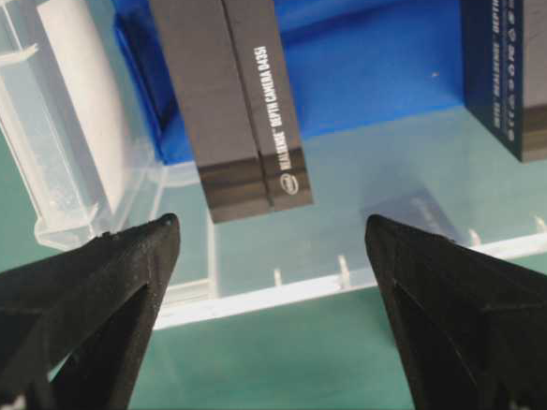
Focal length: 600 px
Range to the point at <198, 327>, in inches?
19.1 inches
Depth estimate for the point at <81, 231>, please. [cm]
24.6 centimeters
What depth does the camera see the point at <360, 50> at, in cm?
35.8 centimeters
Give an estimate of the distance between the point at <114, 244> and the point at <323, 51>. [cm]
25.6 centimeters
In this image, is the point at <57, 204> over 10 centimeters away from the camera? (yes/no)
yes
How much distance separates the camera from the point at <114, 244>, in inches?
5.2 inches
